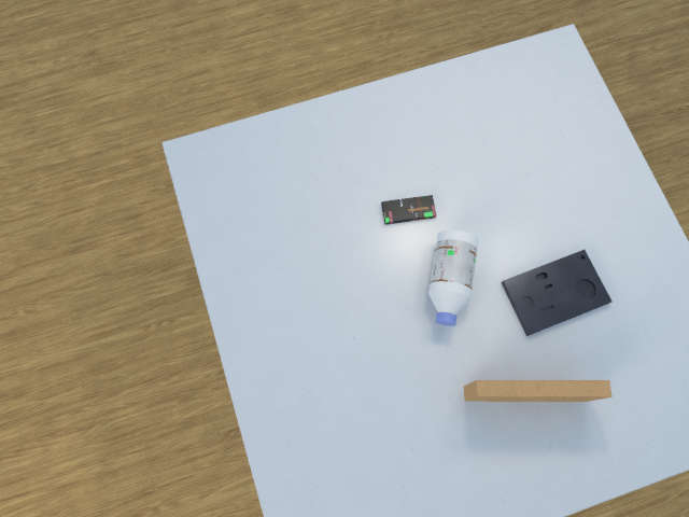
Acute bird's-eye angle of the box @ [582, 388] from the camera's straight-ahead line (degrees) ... 89
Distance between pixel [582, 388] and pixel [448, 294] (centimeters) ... 21.9
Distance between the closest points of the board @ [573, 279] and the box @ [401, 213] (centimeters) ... 14.5
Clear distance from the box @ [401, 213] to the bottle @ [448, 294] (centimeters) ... 4.0
